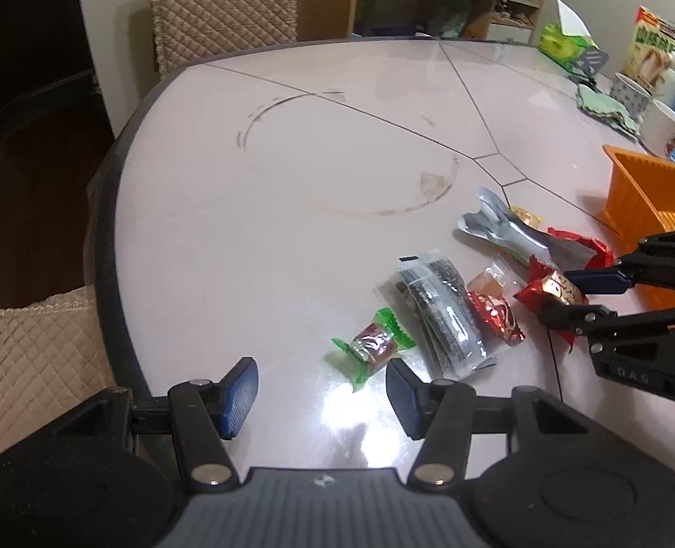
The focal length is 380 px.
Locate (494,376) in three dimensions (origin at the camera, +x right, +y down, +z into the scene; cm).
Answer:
(10.2, 6.6, 22.5)

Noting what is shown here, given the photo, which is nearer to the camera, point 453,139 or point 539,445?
point 539,445

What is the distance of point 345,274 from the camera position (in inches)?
10.32

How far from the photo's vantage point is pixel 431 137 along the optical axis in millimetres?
380

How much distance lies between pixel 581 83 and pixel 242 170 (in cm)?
75.5

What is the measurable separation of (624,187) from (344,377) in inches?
12.90

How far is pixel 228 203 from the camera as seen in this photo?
29.4cm

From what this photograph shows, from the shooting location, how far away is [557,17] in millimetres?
1072

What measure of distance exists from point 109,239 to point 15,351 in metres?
0.50

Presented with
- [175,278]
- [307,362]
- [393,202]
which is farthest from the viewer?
[393,202]

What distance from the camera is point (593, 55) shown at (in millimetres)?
562

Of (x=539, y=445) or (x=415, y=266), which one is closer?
(x=539, y=445)

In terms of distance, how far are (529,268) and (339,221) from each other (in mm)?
150

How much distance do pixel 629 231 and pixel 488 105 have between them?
257mm

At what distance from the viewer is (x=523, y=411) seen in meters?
0.08

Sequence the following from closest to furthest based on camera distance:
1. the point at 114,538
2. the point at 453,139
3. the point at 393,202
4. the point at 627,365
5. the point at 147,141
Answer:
the point at 114,538 < the point at 627,365 < the point at 393,202 < the point at 147,141 < the point at 453,139

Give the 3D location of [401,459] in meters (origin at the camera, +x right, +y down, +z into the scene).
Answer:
(0.036, 0.102, 0.191)

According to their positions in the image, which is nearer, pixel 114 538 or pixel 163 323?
pixel 114 538

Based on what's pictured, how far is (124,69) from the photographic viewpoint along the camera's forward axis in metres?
1.04

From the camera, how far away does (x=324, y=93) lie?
1.373 ft

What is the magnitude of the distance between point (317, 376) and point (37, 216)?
5.209 ft

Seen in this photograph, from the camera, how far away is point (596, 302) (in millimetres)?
269

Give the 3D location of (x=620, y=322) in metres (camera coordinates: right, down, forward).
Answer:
(0.156, 0.027, 0.165)
